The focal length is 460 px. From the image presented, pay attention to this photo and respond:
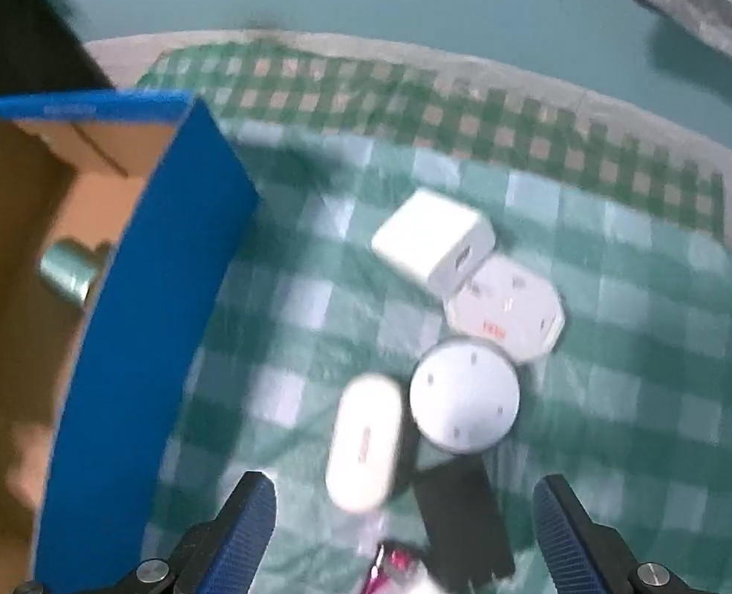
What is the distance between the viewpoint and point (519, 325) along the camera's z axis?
9.54 inches

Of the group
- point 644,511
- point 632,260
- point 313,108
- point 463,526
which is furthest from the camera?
point 313,108

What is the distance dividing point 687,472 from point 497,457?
0.427ft

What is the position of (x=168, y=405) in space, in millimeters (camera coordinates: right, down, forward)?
(-121, 62, 255)

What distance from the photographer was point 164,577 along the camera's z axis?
0.223ft

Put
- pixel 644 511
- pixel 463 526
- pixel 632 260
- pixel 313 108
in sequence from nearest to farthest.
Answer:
pixel 463 526 → pixel 644 511 → pixel 632 260 → pixel 313 108

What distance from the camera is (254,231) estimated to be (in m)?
0.300

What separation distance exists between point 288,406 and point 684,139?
30.11 inches

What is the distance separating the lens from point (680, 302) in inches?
9.99

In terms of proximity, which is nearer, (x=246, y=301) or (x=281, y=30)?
(x=246, y=301)

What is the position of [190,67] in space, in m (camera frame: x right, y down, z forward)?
(-0.362, -0.479, 0.809)

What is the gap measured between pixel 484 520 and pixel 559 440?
74mm

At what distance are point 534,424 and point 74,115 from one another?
0.346 metres

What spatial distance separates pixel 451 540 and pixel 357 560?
0.068 meters

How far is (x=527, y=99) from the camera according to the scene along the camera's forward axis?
2.263ft

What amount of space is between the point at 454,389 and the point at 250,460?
12.8 centimetres

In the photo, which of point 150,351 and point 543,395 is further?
point 543,395

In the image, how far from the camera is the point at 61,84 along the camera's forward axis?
847 mm

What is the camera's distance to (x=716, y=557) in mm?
197

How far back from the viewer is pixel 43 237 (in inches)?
12.78

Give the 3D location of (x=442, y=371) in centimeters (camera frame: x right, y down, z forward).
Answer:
(4.0, 3.8, 23.2)

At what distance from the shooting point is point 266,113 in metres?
0.768

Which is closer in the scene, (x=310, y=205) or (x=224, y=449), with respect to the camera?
(x=224, y=449)
